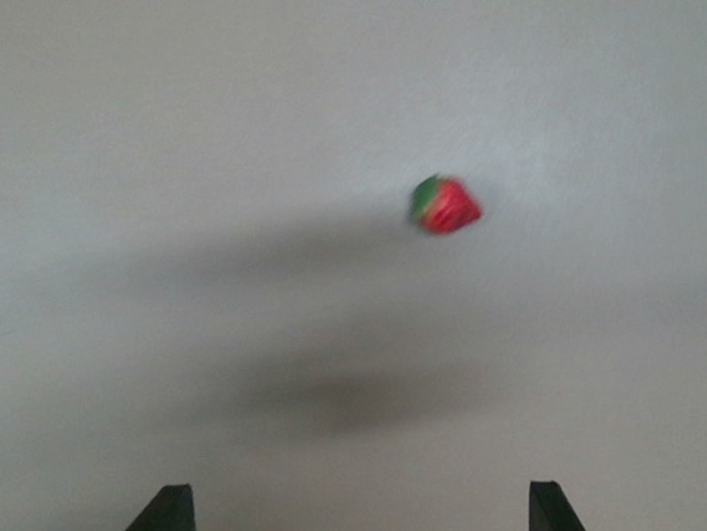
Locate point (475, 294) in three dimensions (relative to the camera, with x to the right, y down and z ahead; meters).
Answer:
(0.073, 0.018, 0.334)

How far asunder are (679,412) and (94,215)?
37.3cm

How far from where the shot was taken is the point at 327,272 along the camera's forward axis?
1.117 feet

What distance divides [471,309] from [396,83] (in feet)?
0.454

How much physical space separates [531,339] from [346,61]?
195mm

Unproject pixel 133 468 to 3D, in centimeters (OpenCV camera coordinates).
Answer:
(-13.8, 12.7, 36.2)

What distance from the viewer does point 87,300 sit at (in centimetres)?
35.3

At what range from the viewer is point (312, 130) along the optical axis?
0.335m

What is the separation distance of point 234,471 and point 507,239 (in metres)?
0.221

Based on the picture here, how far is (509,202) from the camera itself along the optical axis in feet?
1.076

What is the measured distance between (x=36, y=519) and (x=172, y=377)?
0.133m

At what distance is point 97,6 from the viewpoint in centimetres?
34.2

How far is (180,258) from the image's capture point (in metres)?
0.347

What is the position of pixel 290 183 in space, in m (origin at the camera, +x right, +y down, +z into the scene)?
(-0.036, -0.048, 0.339)

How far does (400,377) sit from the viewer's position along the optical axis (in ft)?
1.125

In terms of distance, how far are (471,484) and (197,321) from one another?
0.196 metres

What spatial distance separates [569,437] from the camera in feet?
1.107

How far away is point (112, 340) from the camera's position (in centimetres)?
35.5
